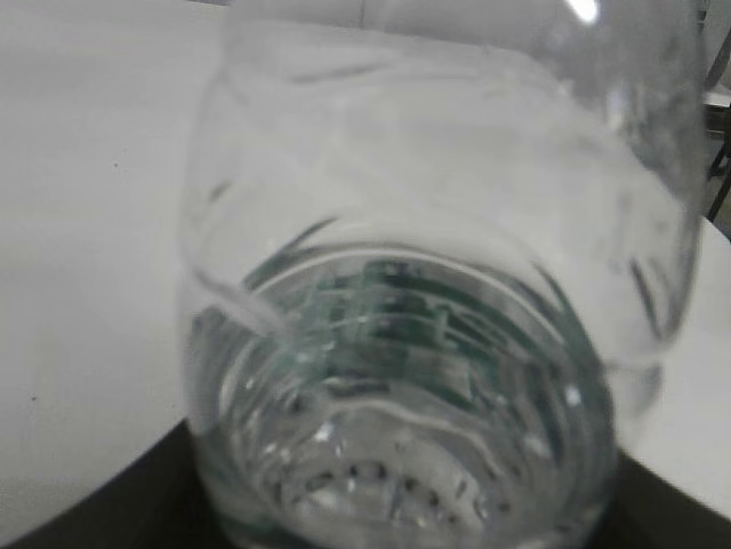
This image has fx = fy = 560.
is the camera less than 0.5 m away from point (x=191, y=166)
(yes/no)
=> Yes.
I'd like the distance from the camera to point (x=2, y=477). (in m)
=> 0.134 m.
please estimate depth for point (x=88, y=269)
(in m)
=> 0.195 m.
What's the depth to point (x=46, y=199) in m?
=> 0.225 m.
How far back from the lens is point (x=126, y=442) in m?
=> 0.146 m.
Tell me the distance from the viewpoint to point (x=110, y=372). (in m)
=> 0.162 m.
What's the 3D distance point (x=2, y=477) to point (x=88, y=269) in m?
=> 0.078 m.
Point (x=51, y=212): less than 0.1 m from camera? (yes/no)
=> No.
